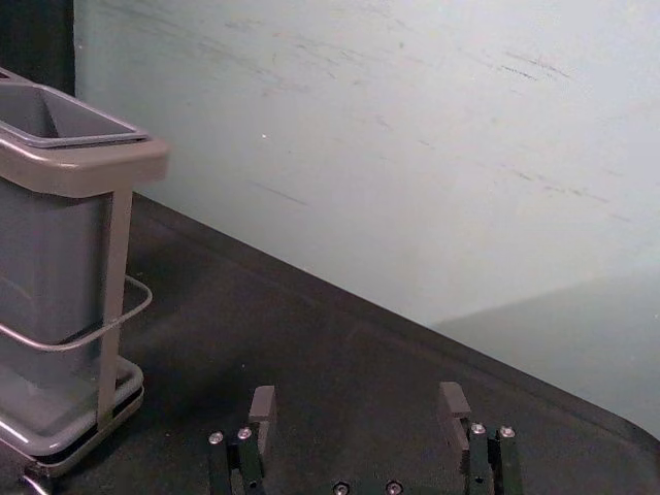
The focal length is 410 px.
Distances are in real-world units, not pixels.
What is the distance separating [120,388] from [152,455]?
0.041 m

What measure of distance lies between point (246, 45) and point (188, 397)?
23.76 inches

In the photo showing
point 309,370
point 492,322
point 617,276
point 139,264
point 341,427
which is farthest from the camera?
point 492,322

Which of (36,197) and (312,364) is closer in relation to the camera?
(36,197)

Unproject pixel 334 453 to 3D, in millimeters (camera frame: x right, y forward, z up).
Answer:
(3, 258, -131)

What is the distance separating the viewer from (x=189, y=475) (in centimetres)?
21.8

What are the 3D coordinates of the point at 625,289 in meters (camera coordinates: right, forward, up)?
(0.465, 0.632, -0.064)

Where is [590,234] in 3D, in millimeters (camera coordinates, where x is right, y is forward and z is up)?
(402, 620, 21)

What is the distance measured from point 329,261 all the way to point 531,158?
0.382 m

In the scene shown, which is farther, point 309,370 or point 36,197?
point 309,370

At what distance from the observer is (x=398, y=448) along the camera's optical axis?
27.6cm

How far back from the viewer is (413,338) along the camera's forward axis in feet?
1.284

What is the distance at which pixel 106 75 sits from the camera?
776 millimetres

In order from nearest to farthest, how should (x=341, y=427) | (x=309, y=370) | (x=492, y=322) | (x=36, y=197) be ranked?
(x=36, y=197) → (x=341, y=427) → (x=309, y=370) → (x=492, y=322)

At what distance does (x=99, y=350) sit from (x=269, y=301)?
0.188 m

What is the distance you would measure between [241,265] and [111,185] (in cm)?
26.9

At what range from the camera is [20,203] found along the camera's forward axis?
146 mm

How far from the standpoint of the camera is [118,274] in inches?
6.98

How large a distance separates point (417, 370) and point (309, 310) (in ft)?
0.360

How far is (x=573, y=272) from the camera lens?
647mm

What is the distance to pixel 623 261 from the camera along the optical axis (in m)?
0.620

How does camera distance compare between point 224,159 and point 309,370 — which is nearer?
point 309,370

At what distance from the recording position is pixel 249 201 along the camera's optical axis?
0.781 meters
